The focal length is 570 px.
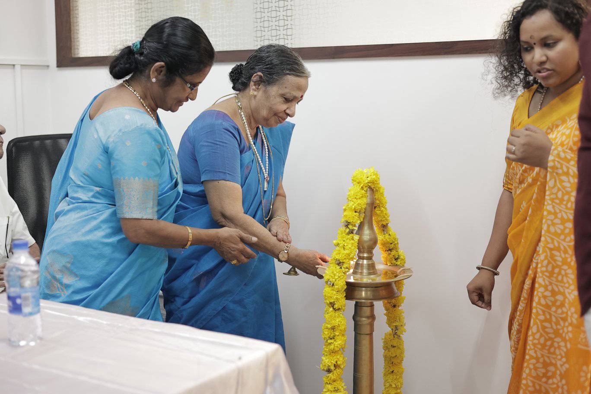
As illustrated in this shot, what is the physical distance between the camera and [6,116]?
130 inches

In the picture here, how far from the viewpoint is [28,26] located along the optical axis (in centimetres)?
328

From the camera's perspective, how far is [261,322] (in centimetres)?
224

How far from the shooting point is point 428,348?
8.31ft

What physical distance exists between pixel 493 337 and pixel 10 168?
7.55 feet

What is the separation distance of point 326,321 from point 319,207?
2.57 feet

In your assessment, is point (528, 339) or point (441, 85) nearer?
point (528, 339)

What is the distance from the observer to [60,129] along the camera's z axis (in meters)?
3.43

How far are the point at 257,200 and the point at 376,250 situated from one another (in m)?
0.68

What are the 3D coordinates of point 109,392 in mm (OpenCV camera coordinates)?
(-336, 351, 1030)

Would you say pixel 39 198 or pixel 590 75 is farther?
pixel 39 198

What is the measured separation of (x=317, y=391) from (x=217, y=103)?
4.93ft

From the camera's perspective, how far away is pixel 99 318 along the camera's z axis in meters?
1.40

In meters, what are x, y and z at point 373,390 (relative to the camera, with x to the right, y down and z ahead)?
(0.30, 0.74, 2.18)

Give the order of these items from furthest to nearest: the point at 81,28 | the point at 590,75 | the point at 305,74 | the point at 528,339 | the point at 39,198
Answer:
1. the point at 81,28
2. the point at 39,198
3. the point at 305,74
4. the point at 528,339
5. the point at 590,75

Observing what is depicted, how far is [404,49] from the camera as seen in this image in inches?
94.4

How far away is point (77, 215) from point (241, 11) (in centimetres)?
148

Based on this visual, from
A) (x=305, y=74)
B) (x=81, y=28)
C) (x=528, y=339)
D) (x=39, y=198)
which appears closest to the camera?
(x=528, y=339)

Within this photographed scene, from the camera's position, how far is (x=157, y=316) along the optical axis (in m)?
1.91

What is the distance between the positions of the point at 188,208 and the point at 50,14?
1.96 m

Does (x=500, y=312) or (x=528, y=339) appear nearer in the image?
(x=528, y=339)

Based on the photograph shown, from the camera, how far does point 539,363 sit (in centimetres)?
169

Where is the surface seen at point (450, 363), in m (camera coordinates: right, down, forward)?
(0.68, 0.73, 2.50)
